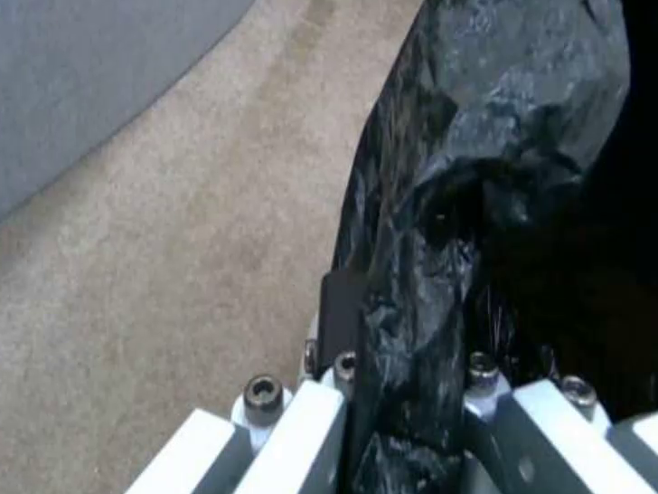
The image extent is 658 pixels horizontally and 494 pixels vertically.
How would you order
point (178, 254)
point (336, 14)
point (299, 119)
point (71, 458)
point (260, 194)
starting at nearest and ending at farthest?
point (71, 458), point (178, 254), point (260, 194), point (299, 119), point (336, 14)

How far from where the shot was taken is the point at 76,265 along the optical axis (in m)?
0.451

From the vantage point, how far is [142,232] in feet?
1.609

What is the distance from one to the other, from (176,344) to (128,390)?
53mm

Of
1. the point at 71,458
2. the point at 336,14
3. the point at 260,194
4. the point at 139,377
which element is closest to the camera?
the point at 71,458

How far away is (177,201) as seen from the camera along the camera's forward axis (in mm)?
523

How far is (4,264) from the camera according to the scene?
17.01 inches

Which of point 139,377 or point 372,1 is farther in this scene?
point 372,1

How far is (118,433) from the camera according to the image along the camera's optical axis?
0.388 m

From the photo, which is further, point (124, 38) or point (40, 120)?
point (124, 38)

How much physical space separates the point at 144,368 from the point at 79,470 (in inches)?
3.21

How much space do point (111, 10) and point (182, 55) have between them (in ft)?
0.454

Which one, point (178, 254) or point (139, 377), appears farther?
point (178, 254)

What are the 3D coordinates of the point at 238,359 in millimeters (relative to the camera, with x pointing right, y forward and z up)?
(-91, 449, -85)

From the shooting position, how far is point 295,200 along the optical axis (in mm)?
572

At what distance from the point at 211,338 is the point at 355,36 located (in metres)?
0.515

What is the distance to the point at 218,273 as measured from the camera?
0.491 meters

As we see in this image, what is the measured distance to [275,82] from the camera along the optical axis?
26.44 inches

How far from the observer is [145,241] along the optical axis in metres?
0.486

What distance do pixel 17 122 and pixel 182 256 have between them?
0.172 metres

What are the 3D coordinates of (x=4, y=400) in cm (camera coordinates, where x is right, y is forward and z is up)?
(-27.1, 37.7, -9.6)

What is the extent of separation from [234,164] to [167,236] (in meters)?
0.119

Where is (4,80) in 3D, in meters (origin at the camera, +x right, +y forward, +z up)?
(-0.278, 0.392, 0.107)
